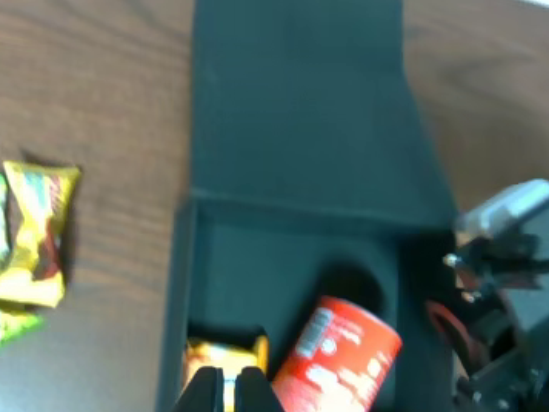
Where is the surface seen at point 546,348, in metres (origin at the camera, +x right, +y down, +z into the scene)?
(0.122, 0.064, 0.235)

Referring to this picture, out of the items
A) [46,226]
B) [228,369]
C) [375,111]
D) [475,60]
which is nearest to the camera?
[46,226]

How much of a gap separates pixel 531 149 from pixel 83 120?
0.425 metres

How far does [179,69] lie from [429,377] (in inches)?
12.34

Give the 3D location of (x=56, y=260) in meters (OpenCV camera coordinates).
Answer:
(-0.149, 0.037, 0.327)

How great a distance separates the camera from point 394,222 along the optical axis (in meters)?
0.363

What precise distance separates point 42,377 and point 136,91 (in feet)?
0.763

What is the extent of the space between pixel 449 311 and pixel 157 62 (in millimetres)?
293

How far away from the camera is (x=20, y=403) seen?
33.7 centimetres

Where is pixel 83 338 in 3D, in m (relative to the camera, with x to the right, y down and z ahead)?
(-0.142, 0.099, 0.358)

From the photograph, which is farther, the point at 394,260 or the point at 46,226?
the point at 394,260

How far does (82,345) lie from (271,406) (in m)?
0.324

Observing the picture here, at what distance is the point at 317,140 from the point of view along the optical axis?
38.3 centimetres

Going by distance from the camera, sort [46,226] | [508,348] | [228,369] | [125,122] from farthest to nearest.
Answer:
[125,122] → [228,369] → [46,226] → [508,348]

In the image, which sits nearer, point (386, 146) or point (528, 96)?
point (386, 146)

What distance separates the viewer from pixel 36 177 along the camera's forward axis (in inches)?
13.33

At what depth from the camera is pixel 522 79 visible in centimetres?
53.0

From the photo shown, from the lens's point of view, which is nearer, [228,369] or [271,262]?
[228,369]

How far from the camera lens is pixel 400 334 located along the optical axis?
0.427 m

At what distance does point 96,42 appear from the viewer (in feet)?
1.309

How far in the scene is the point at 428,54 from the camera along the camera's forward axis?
19.67 inches

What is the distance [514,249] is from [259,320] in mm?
225

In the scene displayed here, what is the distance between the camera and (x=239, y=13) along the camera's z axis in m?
0.439
